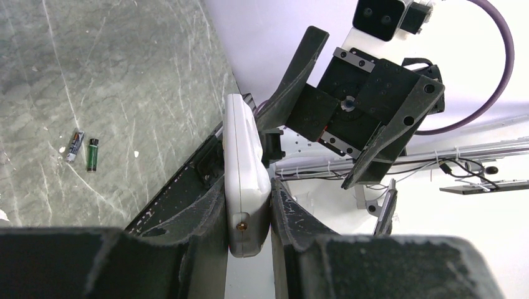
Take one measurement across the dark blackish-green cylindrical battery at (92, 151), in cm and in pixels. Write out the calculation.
True span: about 4.3 cm
Opposite edges: (91, 171), (94, 138)
Span in pixels = sqrt((94 - 91)^2 + (171 - 138)^2) = 33 px
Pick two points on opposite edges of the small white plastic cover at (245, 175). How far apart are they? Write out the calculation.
True span: about 1.9 cm
Opposite edges: (225, 176), (267, 174)
Span in pixels = sqrt((267 - 225)^2 + (176 - 174)^2) = 42 px
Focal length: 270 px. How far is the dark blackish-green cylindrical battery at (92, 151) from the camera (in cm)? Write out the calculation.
Distance from the camera = focal length * true span / span in pixels = 270 * 4.3 / 33 = 35.2 cm
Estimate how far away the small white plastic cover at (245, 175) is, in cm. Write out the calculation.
Distance from the camera = focal length * true span / span in pixels = 270 * 1.9 / 42 = 12.2 cm
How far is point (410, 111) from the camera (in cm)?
21.8
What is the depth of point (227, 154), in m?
0.130
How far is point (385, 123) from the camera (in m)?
0.248
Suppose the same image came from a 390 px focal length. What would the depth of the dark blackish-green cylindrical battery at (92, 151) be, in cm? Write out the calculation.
Distance from the camera = focal length * true span / span in pixels = 390 * 4.3 / 33 = 50.8 cm
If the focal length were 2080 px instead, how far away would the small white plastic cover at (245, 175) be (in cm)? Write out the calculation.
Distance from the camera = focal length * true span / span in pixels = 2080 * 1.9 / 42 = 94.1 cm
